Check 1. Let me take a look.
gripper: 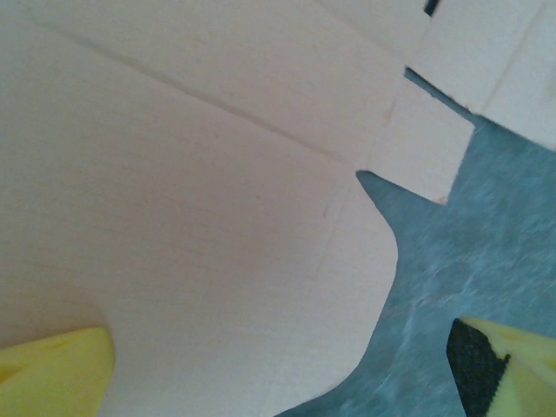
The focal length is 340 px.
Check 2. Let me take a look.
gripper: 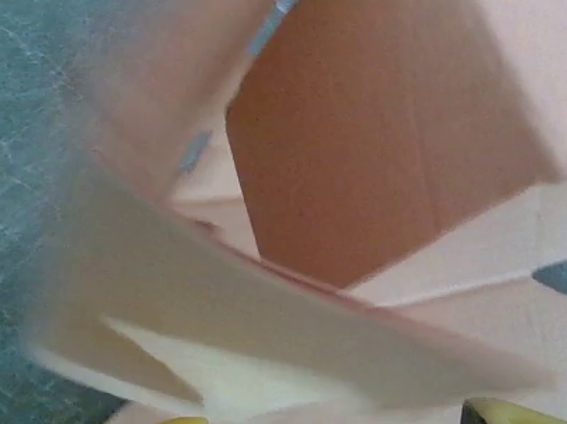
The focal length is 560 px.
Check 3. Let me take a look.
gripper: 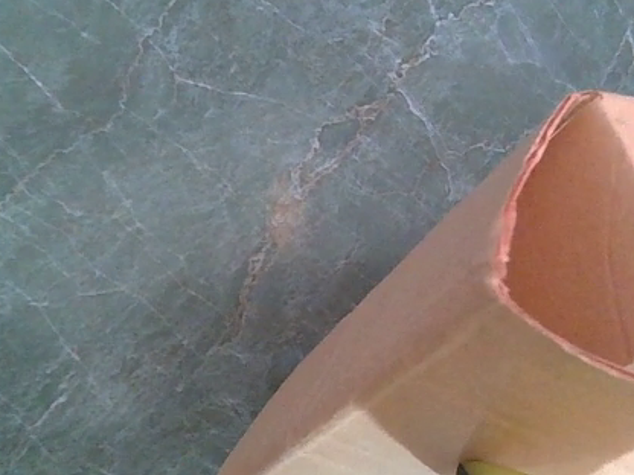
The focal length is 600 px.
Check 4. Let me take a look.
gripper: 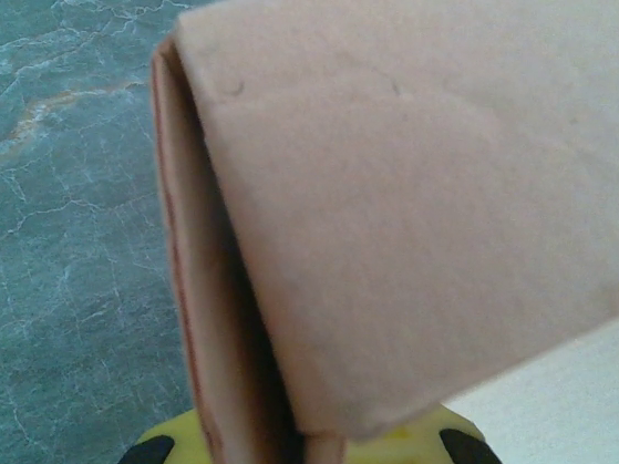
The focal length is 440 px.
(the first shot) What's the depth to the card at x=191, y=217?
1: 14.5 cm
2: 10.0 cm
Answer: 2
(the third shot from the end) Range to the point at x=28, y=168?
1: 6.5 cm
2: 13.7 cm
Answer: 2
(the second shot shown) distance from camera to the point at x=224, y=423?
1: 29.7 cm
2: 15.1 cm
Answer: 2
